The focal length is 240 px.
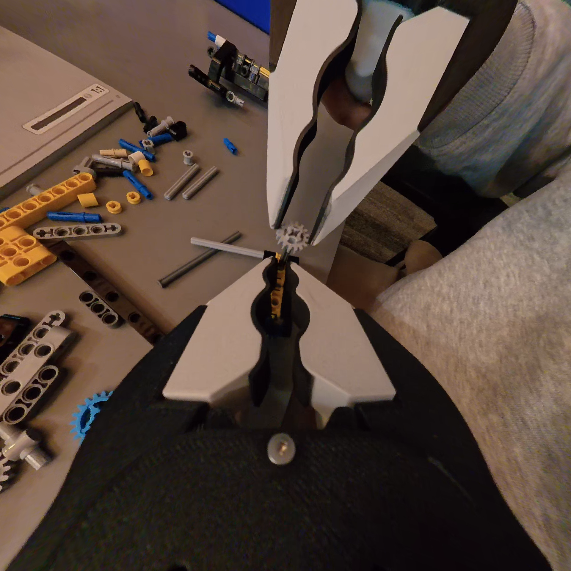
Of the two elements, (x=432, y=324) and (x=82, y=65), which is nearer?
(x=432, y=324)

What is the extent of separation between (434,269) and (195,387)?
0.18m

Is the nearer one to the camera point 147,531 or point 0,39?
point 147,531

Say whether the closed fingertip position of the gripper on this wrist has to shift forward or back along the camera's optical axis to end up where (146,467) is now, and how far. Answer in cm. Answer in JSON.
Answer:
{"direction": "back", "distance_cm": 10.5}

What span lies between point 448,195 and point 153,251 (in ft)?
1.00

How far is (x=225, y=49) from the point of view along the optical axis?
20.5cm

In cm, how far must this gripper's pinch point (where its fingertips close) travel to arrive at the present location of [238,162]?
10.9

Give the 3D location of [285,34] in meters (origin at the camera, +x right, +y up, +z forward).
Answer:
(0.000, 0.103, 0.098)

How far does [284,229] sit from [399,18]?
93mm

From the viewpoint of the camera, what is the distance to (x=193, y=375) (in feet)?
0.23

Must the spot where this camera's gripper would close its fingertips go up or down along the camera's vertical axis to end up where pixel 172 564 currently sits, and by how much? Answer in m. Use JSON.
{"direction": "down", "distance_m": 0.057}

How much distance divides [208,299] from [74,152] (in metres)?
0.13

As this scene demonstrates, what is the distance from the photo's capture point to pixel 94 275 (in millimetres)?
129

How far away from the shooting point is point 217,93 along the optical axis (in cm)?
20.7

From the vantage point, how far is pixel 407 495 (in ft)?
0.14

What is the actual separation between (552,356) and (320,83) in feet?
0.56

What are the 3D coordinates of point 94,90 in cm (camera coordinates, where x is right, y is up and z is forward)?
(-14.1, 14.4, 17.6)

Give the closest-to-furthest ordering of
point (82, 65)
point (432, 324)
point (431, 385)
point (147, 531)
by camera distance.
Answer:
point (147, 531), point (431, 385), point (432, 324), point (82, 65)

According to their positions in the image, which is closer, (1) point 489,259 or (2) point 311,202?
(1) point 489,259

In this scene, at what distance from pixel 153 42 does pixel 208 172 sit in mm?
165

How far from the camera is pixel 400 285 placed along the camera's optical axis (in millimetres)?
193

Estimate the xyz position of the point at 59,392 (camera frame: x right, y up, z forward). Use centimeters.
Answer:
(-10.3, -4.9, 10.9)

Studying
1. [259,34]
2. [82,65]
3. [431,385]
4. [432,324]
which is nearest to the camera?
[431,385]

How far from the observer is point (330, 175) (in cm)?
23.4

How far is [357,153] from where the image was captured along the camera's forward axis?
102 mm

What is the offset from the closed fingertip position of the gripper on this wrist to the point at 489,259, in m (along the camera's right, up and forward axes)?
(0.144, 0.004, 0.016)

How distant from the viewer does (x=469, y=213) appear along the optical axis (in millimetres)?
275
